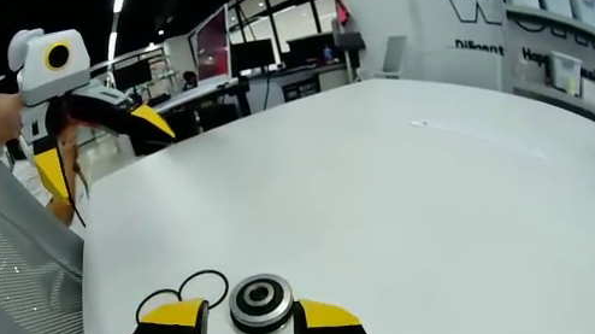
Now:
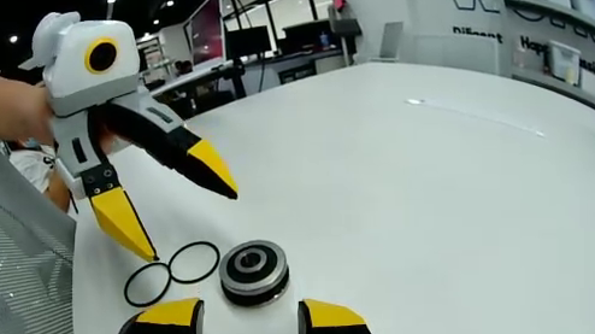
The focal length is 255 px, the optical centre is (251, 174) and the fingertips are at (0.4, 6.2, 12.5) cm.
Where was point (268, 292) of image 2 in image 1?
[274, 323]
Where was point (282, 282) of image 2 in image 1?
[287, 314]
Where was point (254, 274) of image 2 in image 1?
[262, 307]
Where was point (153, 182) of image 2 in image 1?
[161, 203]
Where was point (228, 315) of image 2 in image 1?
out of view
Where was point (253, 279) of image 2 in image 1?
[261, 312]
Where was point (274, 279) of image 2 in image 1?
[280, 312]
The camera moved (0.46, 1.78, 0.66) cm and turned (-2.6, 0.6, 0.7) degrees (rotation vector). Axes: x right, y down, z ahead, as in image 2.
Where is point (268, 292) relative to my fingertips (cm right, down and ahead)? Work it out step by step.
Same point in image 1: (274, 323)
Lens distortion: too large to triangulate
Depth by eye ≈ 13.6 cm
Right of the camera ≈ 1.0 cm
Down from the camera ≈ 6.8 cm
From the fingertips = (right, down, depth) - fingertips = (1.0, 6.8, 13.6) - (0.4, 6.2, 12.5) = (0.6, 0.6, 1.1) cm
Between the fingers? maybe
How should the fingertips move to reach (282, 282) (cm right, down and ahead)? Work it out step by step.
Same point in image 1: (287, 314)
Lens distortion: too large to triangulate
Depth by eye ≈ 14.2 cm
Right of the camera ≈ 1.9 cm
Down from the camera ≈ 6.5 cm
From the fingertips = (right, down, depth) - fingertips = (1.9, 6.5, 14.2) - (0.4, 6.2, 12.5) = (1.5, 0.3, 1.7) cm
Between the fingers? no
